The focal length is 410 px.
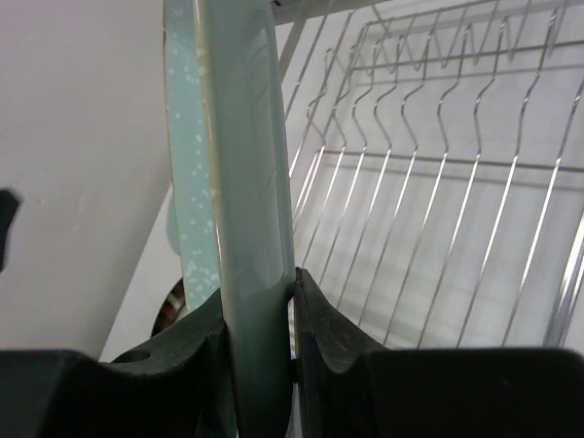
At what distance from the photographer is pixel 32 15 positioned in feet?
1.940

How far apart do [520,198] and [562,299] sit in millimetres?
87

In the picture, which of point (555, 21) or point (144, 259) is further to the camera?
point (144, 259)

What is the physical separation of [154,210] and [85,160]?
15.4cm

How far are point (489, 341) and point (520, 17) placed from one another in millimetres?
305

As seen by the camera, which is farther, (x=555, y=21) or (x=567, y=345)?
(x=555, y=21)

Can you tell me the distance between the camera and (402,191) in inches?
16.37

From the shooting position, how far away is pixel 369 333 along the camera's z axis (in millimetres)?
391

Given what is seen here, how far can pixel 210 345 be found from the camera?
8.1cm

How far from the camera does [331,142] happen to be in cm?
50.8

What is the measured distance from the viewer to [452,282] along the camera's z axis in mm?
354

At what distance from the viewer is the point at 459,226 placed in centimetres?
36.6

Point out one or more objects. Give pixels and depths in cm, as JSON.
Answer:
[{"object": "plate", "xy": [233, 182], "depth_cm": 9.8}]

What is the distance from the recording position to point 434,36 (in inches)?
17.78

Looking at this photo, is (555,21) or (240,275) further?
(555,21)

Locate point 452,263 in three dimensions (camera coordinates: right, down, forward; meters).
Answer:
(0.142, 0.040, 0.360)

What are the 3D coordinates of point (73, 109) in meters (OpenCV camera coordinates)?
(-0.355, -0.178, 0.653)

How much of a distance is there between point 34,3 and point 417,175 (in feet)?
1.972
